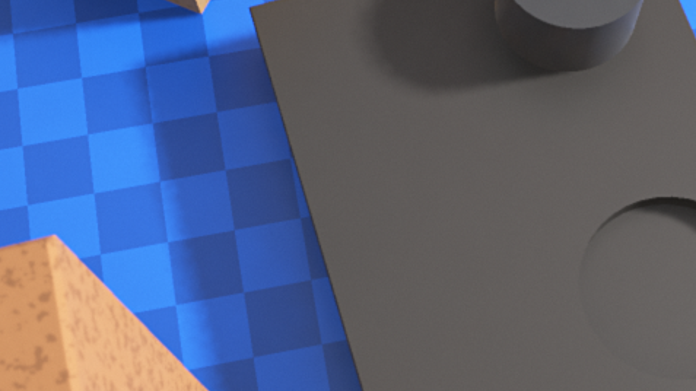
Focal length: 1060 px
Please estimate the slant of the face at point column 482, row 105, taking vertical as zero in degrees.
90
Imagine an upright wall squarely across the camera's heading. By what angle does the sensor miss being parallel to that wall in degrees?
67
